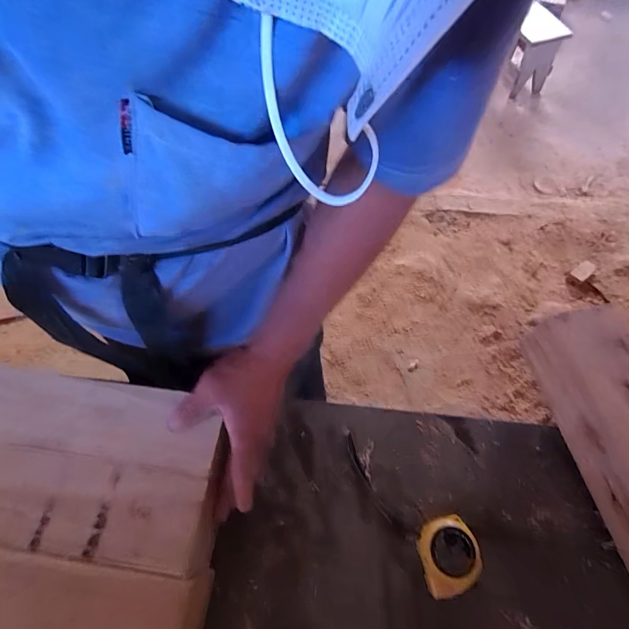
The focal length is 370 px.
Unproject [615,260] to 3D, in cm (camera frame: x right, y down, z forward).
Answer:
(123.3, -22.0, 152.1)

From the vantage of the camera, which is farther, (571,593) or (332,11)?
(571,593)

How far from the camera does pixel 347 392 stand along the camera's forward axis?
4.103 ft

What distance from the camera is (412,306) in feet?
4.543

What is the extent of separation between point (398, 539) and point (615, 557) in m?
0.213

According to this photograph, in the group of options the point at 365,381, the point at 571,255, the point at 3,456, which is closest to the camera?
the point at 3,456

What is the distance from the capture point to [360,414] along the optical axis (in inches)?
17.29

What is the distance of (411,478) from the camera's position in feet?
1.339

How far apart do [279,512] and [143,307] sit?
10.12 inches

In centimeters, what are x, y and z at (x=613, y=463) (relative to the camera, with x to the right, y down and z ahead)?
(29.2, 14.6, 36.3)

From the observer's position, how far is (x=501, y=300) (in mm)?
1403

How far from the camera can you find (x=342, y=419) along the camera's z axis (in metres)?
0.436

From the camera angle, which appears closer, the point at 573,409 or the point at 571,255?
the point at 573,409

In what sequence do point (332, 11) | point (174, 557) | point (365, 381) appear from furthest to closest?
point (365, 381)
point (174, 557)
point (332, 11)

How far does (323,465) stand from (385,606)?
5.45 inches

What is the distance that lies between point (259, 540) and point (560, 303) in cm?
143.5

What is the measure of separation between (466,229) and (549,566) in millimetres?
1438

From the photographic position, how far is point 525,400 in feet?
4.025

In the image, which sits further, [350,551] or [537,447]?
[537,447]

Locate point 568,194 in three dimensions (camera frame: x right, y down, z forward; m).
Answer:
(1.177, -0.559, 1.721)

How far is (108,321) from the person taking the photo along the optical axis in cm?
30.7

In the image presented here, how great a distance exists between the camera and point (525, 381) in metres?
1.245

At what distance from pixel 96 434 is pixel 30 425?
2.75 inches
